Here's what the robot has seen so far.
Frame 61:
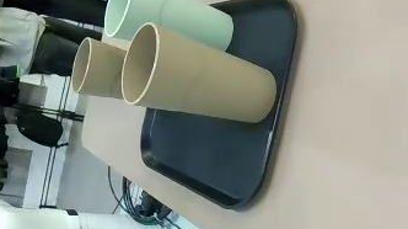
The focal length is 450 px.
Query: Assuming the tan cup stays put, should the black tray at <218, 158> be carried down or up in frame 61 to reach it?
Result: up
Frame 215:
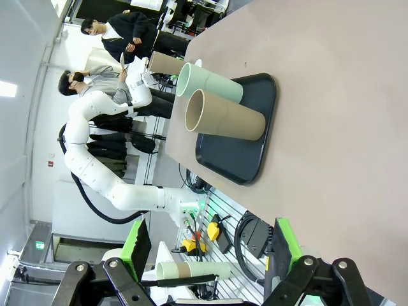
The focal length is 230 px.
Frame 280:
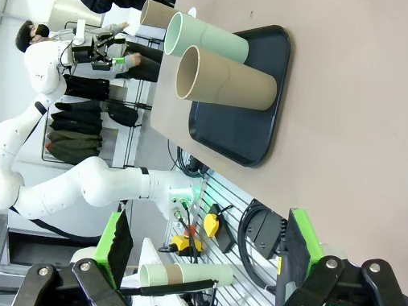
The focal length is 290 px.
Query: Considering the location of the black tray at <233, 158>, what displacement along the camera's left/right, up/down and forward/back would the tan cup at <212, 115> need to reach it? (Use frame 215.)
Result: 56 millimeters right, then 77 millimeters down, then 167 millimeters forward
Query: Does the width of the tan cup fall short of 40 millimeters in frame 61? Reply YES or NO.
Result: NO
